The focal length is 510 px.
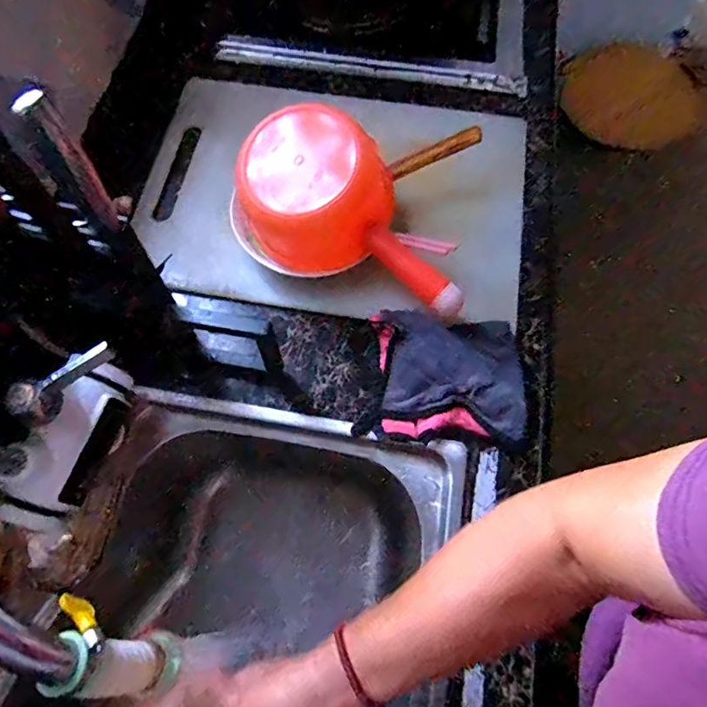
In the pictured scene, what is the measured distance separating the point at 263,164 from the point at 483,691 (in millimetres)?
540

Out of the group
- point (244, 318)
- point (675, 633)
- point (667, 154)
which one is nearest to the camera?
point (675, 633)

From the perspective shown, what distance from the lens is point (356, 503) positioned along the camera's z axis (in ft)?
2.287

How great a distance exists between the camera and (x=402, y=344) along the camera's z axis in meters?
0.563

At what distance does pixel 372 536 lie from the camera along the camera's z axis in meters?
0.683

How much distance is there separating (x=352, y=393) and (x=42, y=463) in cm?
30.3

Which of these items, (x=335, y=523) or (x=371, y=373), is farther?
(x=335, y=523)

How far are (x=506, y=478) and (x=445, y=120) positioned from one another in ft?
1.596

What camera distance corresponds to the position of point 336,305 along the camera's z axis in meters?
0.584

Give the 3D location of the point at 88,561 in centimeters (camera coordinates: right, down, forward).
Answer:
(-26.3, 20.6, 49.3)

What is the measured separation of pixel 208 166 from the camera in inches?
24.91

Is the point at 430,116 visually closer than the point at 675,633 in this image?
No

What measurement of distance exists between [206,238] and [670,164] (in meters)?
0.494

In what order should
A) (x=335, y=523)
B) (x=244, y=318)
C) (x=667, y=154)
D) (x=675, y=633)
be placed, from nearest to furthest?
(x=675, y=633)
(x=667, y=154)
(x=244, y=318)
(x=335, y=523)

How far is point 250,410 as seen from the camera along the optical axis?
0.542m

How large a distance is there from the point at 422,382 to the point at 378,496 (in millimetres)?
228

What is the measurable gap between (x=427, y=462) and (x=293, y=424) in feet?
0.480

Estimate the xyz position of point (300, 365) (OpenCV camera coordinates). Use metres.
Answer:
(-0.060, 0.014, 0.576)

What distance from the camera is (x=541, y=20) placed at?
676mm

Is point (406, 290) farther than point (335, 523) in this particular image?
No

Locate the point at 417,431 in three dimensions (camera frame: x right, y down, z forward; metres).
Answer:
(0.065, 0.081, 0.524)

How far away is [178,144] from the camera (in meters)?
0.645

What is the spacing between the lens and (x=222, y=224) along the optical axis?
0.610 m
